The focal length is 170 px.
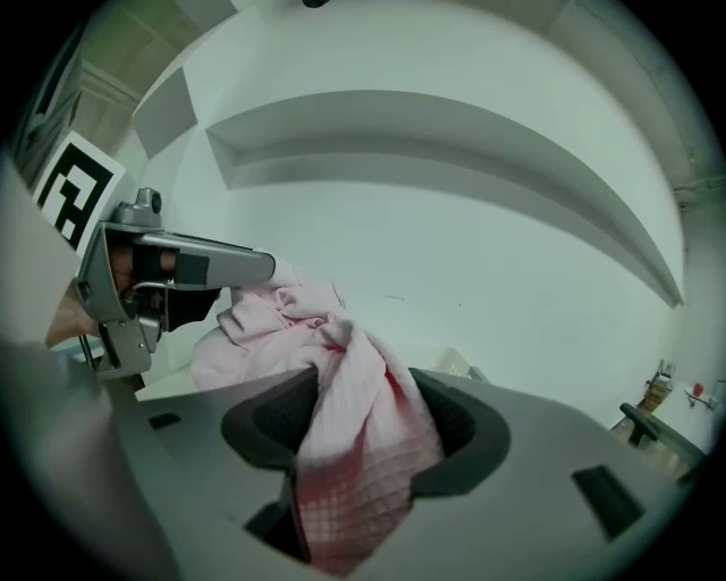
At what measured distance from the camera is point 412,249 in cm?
39.4

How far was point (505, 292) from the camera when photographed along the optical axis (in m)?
0.375

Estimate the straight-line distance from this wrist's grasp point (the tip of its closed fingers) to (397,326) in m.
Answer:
0.322

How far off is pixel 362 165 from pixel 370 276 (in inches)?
11.53

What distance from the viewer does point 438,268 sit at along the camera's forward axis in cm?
39.1

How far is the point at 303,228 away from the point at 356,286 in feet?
0.677

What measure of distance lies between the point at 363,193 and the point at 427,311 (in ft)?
1.092

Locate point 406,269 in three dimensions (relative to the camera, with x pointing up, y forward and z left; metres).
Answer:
(0.048, 0.400, -0.106)

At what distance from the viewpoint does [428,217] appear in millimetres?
383

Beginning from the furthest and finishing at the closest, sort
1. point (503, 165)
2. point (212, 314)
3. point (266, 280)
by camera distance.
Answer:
1. point (212, 314)
2. point (503, 165)
3. point (266, 280)

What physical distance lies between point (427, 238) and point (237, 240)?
0.540m

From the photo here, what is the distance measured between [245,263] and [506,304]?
0.543 meters

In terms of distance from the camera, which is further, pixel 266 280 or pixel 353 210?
pixel 353 210

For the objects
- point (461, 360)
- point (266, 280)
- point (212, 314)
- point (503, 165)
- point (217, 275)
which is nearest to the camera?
point (217, 275)

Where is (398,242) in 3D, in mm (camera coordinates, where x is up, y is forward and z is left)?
(113, 397, -87)

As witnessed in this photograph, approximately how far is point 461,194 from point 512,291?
0.944ft

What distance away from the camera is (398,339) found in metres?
0.414

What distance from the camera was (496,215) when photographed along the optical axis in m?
0.361

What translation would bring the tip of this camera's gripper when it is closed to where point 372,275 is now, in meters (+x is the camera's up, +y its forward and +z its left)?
(0.087, 0.303, -0.031)

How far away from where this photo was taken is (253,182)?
424mm

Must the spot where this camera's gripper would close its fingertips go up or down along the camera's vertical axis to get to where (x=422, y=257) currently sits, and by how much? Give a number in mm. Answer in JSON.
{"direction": "up", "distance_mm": 131}

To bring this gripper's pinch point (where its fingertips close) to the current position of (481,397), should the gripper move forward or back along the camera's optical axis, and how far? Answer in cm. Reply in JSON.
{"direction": "back", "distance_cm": 5.4}

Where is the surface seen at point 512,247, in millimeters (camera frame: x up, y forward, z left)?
(110, 363, -398)

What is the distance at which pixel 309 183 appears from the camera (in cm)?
40.7

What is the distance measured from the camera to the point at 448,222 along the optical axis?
37.9cm

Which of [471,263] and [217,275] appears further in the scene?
[471,263]

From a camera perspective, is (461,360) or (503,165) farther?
(503,165)
